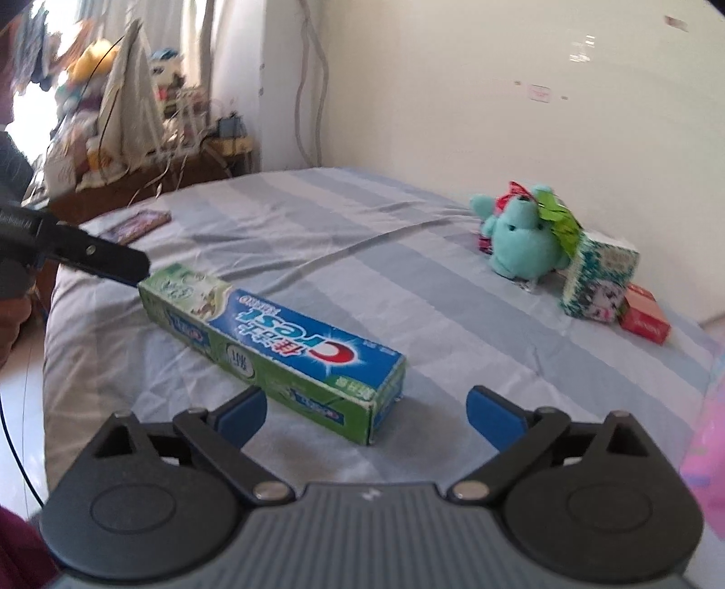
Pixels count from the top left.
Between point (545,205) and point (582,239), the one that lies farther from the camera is point (545,205).
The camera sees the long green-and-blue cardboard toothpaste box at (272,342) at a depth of 16.6 cm.
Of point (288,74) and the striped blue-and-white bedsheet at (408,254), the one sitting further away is point (288,74).
